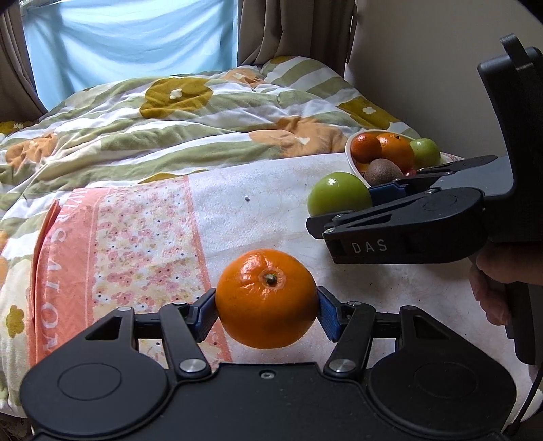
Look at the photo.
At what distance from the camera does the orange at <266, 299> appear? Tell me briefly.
11.5 centimeters from the camera.
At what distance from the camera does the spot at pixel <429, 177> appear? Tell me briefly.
16.9 centimeters from the camera.
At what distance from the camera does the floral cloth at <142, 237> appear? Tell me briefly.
22.3 centimeters from the camera.
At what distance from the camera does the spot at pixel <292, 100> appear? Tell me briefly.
76.1 centimeters from the camera.
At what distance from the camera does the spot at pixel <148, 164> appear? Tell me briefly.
58.1 centimeters from the camera.
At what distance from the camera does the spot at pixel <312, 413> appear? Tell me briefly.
4.6 centimeters from the camera.
